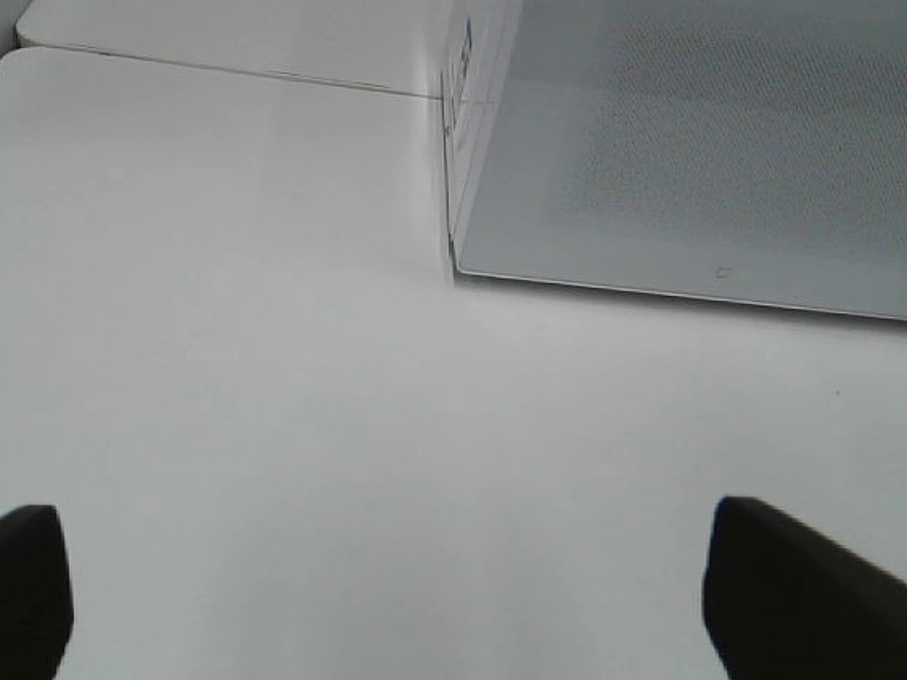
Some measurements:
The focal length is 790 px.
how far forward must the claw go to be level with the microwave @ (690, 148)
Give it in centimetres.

35.7 centimetres

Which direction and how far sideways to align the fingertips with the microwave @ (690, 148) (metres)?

right: 0.175 metres

